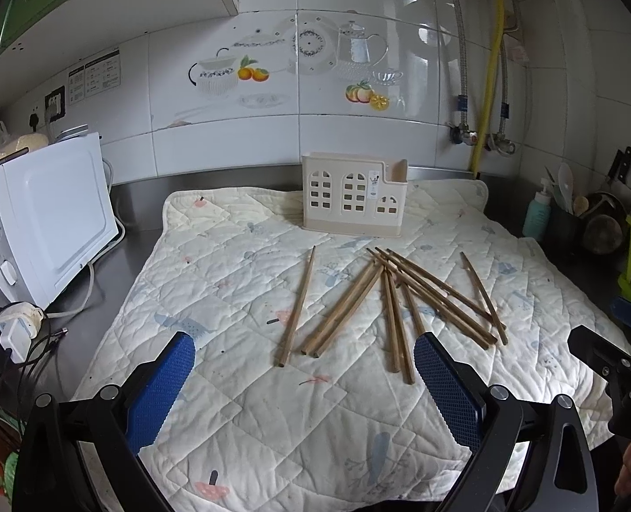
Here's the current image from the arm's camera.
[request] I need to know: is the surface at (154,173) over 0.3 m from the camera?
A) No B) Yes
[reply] B
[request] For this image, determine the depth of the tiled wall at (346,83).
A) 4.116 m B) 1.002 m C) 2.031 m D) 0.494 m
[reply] D
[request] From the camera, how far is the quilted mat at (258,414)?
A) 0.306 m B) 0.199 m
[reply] B
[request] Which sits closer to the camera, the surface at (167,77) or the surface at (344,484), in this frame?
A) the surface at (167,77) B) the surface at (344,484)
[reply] B
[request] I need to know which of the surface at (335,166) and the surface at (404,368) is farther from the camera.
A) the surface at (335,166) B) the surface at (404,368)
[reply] A
